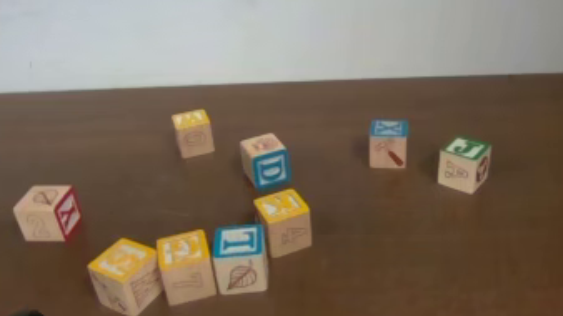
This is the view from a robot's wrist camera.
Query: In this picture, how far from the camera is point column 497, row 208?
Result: 39.2 cm.
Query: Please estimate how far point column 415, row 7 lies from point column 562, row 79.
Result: 18.2 cm.
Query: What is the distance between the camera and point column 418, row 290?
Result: 33.1 cm.
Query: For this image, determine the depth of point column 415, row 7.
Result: 57.1 cm.
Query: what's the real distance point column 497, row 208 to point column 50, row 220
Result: 32.3 cm.
